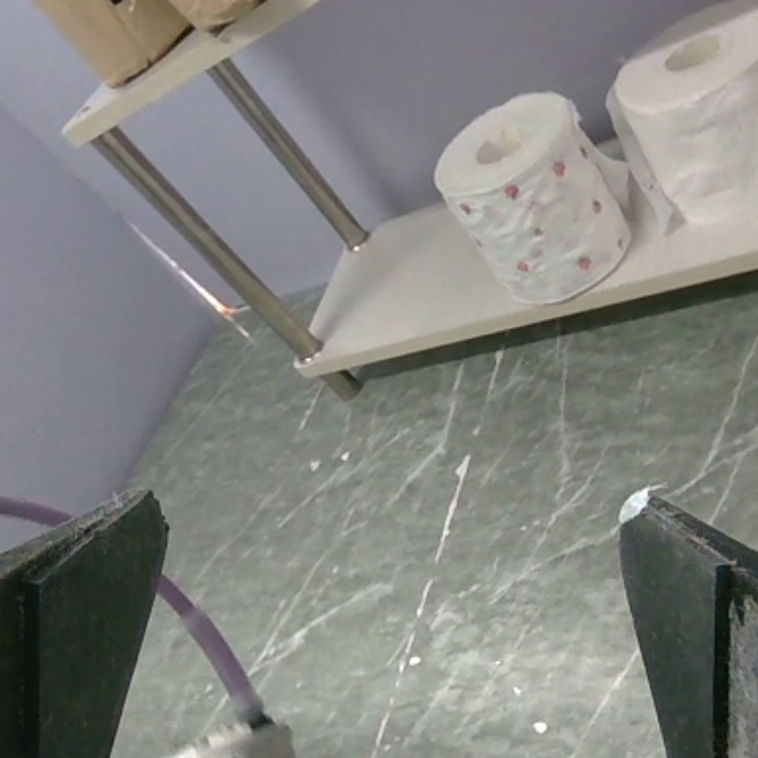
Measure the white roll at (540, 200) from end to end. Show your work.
Actual size ≈ 15.5 cm
Edge pixels: (483, 114), (595, 283)
Apparent size = √((595 - 483)² + (283 - 114)²) = 203 px
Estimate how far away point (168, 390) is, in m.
1.028
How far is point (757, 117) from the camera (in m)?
0.481
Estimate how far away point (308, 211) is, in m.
0.910
